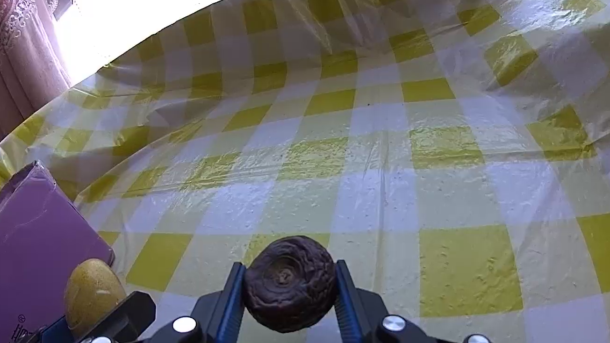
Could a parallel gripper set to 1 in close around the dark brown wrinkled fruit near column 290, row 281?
no
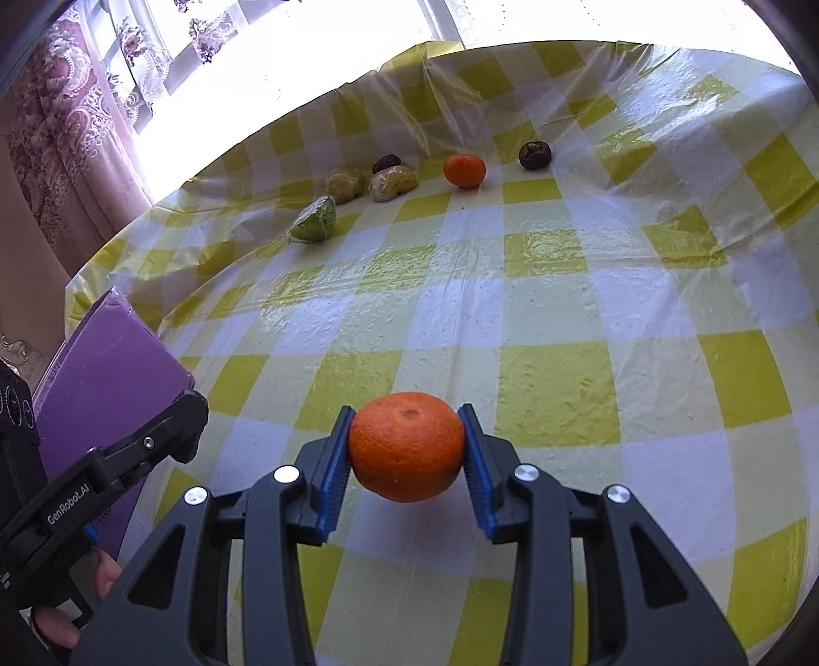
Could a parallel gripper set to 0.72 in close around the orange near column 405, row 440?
no
